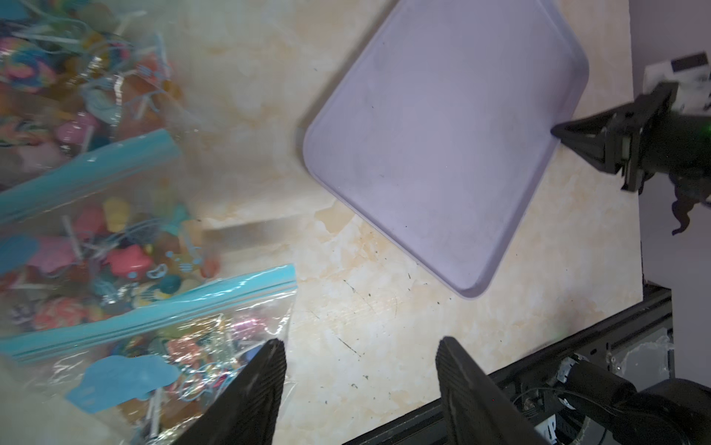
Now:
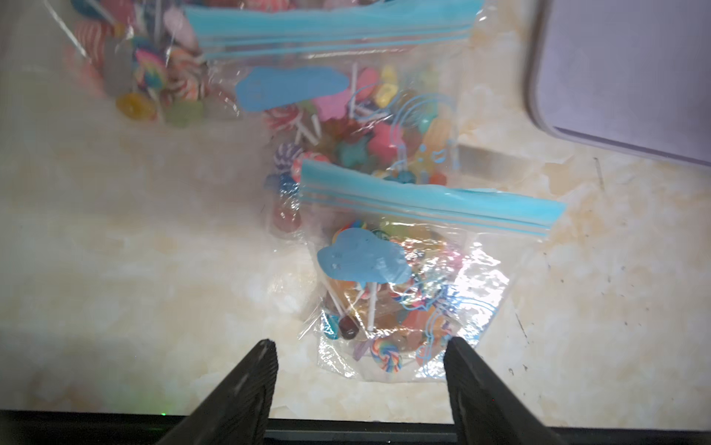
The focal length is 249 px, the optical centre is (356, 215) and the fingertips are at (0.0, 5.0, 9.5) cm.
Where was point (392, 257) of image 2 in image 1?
[153, 366]
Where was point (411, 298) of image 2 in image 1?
[191, 389]
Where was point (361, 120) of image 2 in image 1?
[95, 255]
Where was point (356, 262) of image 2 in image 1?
[115, 386]
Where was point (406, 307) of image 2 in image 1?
[186, 399]
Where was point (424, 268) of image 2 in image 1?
[212, 349]
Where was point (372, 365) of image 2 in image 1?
out of view
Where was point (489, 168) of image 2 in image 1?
[264, 235]
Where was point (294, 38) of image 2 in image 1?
out of view
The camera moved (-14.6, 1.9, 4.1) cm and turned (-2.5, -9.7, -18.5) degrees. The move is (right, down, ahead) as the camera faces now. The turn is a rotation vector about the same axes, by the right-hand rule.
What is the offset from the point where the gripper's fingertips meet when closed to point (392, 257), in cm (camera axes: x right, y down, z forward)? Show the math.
In image 1: (153, 366)
Lens distortion: small
With the camera's turn undone = (153, 366) rotated by (2.5, 9.7, 18.5) degrees = (188, 279)
Shift in x = 188 − 392 = -204 px
Pixels from centre = 188 − 356 = -168 px
Depth = (focal length × move right − pixels from centre × move ahead) ÷ shift = (249 × (-14.6) − (-168) × 4.1) ÷ (-204) = (-3635.4 − (-688.8)) ÷ (-204) = -2946.6 ÷ (-204) = 14.4 cm
Right of the camera = (x − centre x) × depth ÷ focal length = (392 − 356) × 14.4 ÷ 249 = 2.1 cm
Down from the camera = (y − centre y) × depth ÷ focal length = (257 − 215) × 14.4 ÷ 249 = 2.4 cm
Offset = (right, down, depth) − fingertips = (2.1, 2.4, 14.4) − (0.0, 5.0, 9.5) = (2.1, -2.6, 4.9) cm
If I closed now, would that point be between the fingertips? no
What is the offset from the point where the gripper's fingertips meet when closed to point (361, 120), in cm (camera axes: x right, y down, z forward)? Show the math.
In image 1: (95, 255)
Lens distortion: small
With the camera's turn undone = (95, 255) rotated by (2.5, 9.7, 18.5) degrees = (172, 173)
Shift in x = 172 − 361 = -189 px
Pixels from centre = 172 − 356 = -184 px
Depth = (focal length × move right − pixels from centre × move ahead) ÷ shift = (249 × (-14.6) − (-184) × 4.1) ÷ (-189) = (-3635.4 − (-754.4)) ÷ (-189) = -2881 ÷ (-189) = 15.2 cm
Right of the camera ≈ 0.3 cm
Down from the camera ≈ -5.4 cm
Offset = (right, down, depth) − fingertips = (0.3, -5.4, 15.2) − (0.0, 5.0, 9.5) = (0.3, -10.4, 5.7) cm
If I closed now, would that point be between the fingertips? no
